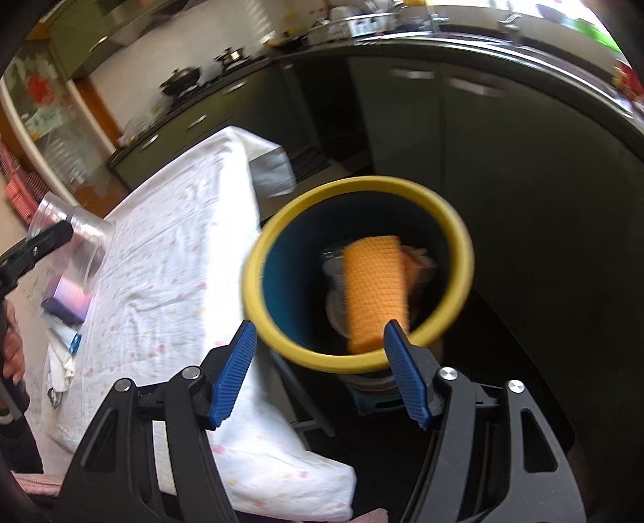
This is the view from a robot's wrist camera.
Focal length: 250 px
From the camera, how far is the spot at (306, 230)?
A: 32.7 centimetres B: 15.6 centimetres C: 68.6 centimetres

A

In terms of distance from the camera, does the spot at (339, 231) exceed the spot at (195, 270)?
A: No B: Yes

B

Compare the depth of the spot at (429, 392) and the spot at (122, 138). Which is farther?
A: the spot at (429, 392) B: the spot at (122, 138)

B

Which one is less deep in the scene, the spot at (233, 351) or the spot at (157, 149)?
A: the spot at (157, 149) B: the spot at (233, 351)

B

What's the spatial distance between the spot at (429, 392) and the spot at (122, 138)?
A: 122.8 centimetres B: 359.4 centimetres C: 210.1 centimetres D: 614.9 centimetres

C

